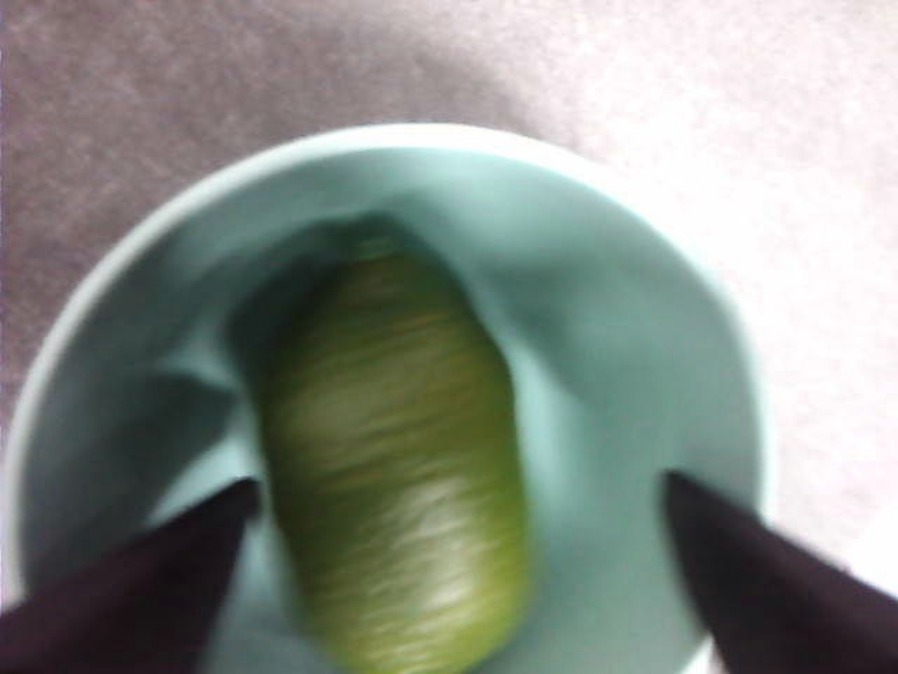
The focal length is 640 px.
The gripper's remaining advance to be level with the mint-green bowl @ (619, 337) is 0.021m.
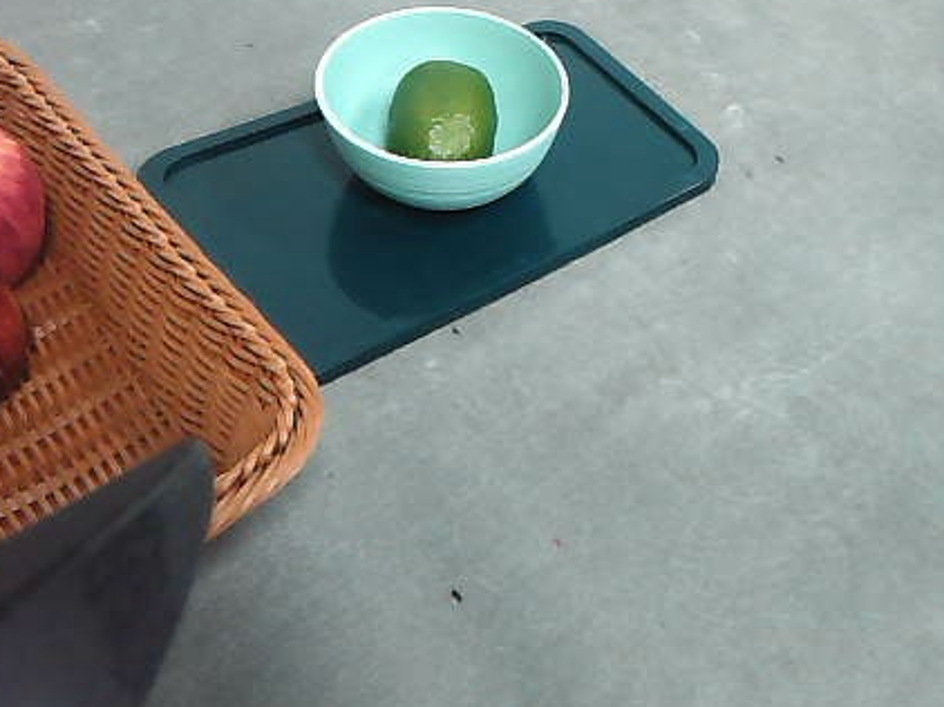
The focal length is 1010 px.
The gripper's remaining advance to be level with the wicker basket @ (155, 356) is 0.255m.
